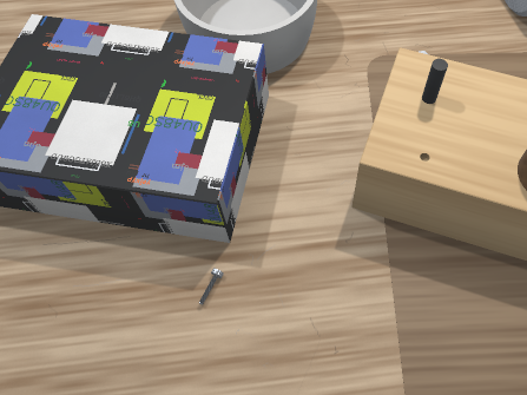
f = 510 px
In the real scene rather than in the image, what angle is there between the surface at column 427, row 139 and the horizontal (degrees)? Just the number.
0

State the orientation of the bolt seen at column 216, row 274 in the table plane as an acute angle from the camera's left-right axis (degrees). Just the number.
64

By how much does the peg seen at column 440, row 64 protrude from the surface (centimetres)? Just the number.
3.0

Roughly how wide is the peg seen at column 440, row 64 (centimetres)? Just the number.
0.9

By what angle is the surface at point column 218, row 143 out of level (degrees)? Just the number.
0

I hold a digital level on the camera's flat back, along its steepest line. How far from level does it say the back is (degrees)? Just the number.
28

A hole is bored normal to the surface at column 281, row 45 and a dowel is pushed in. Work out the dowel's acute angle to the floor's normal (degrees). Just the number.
85

